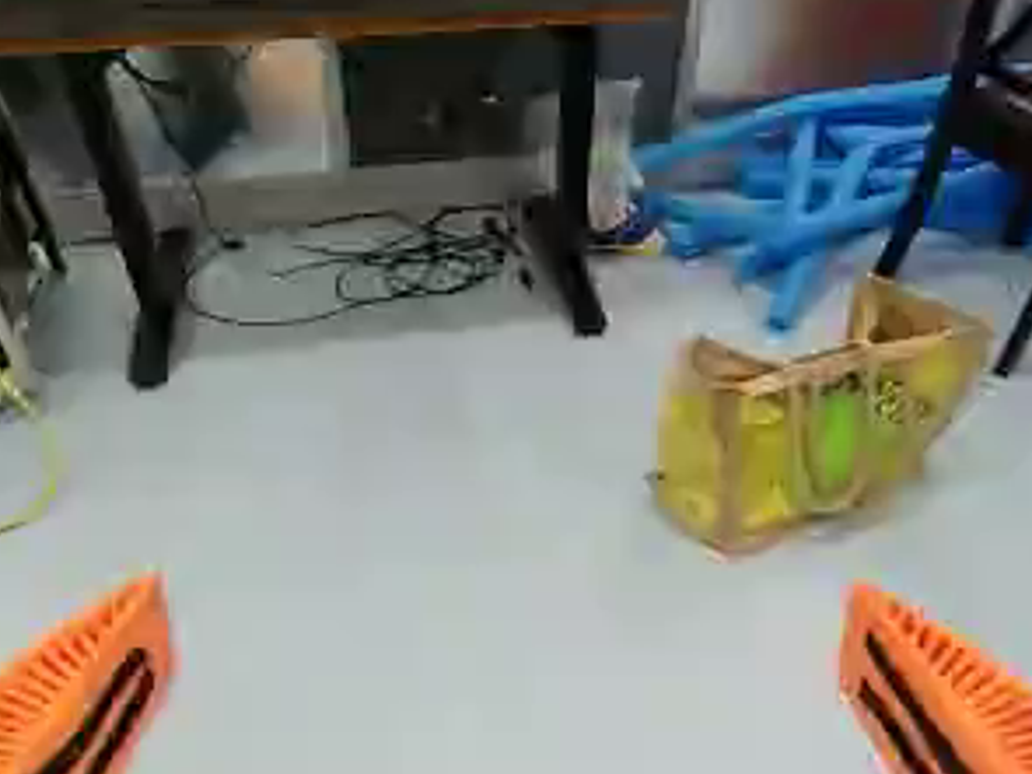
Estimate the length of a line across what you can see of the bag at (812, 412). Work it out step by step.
Actual size ~ 54.1 cm
Opposite edges: (656, 468), (989, 350)
Apparent size = sqrt((989 - 656)**2 + (468 - 350)**2) = 353 px
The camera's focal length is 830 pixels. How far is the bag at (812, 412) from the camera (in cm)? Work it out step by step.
Depth = focal length * actual size / apparent size = 830 * 54.1 / 353 = 127.2 cm
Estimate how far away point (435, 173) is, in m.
2.116
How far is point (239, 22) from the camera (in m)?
1.243
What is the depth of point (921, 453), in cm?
137.1
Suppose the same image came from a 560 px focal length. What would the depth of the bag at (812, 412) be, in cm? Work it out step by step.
Depth = focal length * actual size / apparent size = 560 * 54.1 / 353 = 85.8 cm
